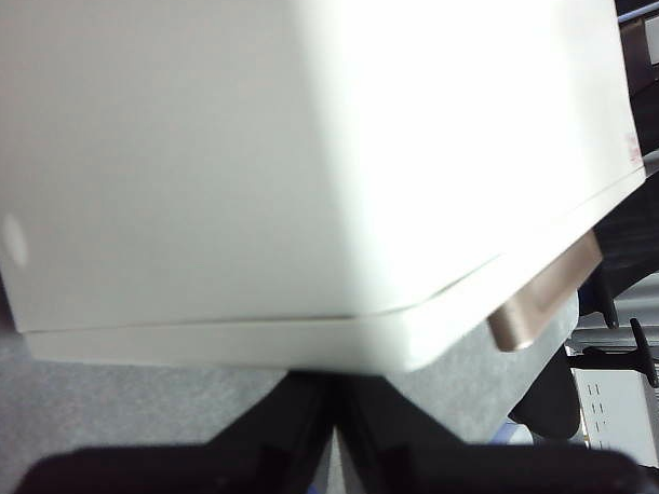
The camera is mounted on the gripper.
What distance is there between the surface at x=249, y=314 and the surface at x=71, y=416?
About 18 centimeters, straight-line.
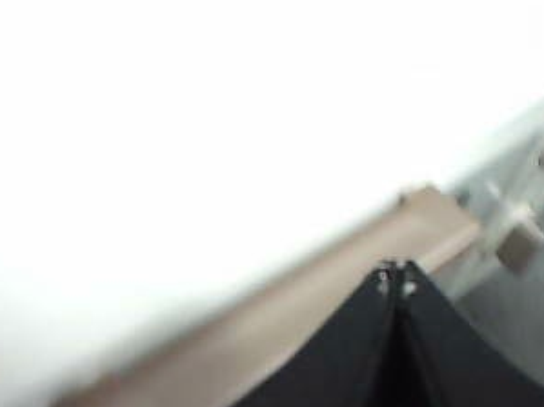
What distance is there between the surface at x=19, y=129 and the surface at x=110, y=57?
About 4 centimeters, straight-line.
